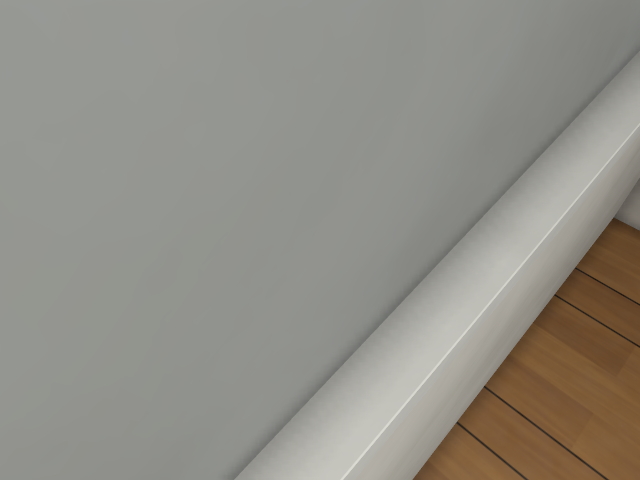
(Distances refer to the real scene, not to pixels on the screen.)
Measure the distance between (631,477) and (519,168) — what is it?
1094 mm

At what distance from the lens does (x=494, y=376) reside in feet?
4.416

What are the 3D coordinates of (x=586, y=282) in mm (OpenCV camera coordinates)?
(832, 133, 1499)

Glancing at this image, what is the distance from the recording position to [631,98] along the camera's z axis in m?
0.581

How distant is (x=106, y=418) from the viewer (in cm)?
20.1

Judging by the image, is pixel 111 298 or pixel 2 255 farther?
pixel 111 298

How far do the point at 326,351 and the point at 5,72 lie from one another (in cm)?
29.1

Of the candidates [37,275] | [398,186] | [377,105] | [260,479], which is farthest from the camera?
[260,479]

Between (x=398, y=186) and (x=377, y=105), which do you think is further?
(x=398, y=186)

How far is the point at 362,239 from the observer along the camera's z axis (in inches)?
11.70

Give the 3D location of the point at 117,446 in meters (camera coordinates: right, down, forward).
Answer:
(-0.092, 0.094, 0.219)

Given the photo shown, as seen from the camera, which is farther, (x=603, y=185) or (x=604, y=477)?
(x=604, y=477)

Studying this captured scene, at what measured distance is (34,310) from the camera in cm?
14.5

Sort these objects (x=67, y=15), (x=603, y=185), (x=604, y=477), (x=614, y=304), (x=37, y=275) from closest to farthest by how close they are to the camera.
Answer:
(x=67, y=15)
(x=37, y=275)
(x=603, y=185)
(x=604, y=477)
(x=614, y=304)

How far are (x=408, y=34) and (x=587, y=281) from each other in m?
1.530

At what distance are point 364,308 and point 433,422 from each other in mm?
491

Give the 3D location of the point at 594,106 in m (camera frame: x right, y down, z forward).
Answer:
(0.330, -0.161, 0.577)

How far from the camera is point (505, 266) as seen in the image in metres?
0.455

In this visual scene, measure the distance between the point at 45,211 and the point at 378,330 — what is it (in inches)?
13.11

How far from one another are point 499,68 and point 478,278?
8.03 inches

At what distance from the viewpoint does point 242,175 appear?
18.2 centimetres

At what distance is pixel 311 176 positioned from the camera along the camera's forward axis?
217 mm

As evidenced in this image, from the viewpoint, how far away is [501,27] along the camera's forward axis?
0.920ft
